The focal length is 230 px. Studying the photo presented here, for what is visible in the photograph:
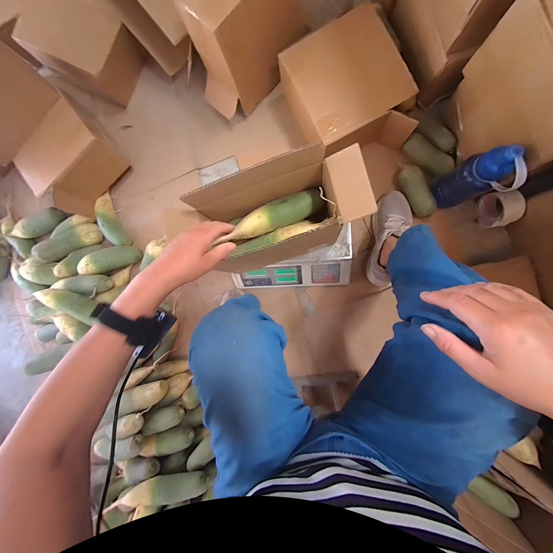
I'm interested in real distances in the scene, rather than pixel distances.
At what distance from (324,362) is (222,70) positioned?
2.727 feet

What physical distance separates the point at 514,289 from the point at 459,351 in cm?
8.9

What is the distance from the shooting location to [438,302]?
25.0 centimetres

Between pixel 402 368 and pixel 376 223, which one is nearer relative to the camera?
pixel 402 368

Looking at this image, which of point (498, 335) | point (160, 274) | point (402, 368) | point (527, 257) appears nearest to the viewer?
point (498, 335)

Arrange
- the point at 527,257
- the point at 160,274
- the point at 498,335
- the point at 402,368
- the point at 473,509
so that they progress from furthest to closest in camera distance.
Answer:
the point at 527,257 → the point at 473,509 → the point at 402,368 → the point at 160,274 → the point at 498,335

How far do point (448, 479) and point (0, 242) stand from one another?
1300mm

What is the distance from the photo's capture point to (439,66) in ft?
1.74

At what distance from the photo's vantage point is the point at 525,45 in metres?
0.38

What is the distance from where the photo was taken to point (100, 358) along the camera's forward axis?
0.25 meters

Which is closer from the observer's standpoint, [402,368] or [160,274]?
[160,274]

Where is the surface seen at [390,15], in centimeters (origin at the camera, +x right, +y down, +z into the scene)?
(30.2, -69.4, 61.9)

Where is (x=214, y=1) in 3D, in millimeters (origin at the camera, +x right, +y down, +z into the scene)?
(-118, -525, 444)

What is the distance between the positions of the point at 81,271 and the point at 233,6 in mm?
753

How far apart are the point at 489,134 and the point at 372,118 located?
0.26 meters

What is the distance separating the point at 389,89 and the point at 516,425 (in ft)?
2.15

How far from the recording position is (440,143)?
0.62 meters

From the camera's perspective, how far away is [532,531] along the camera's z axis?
545 mm

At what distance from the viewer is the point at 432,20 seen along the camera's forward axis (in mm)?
511

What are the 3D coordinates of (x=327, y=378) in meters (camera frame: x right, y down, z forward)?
(0.152, 0.302, 0.689)

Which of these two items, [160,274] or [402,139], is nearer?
[160,274]

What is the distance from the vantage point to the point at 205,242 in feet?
1.07

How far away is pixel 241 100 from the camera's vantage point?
643mm
